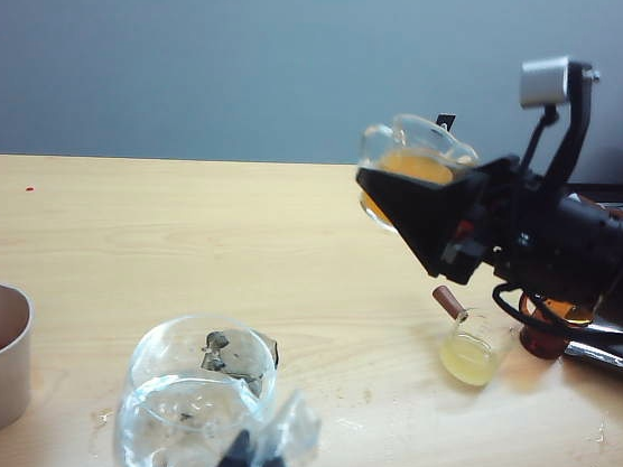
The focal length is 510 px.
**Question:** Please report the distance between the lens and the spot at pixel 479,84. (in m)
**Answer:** Approximately 2.27 m.

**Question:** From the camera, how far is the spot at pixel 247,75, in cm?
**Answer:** About 183 cm from the camera.

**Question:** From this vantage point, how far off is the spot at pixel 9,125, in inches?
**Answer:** The camera is 64 in from the spot at pixel 9,125.

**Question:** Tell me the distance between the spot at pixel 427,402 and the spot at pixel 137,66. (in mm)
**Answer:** roughly 1526 mm

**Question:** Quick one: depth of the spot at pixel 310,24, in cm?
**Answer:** Maybe 181 cm.

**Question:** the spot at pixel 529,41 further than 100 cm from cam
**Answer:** yes

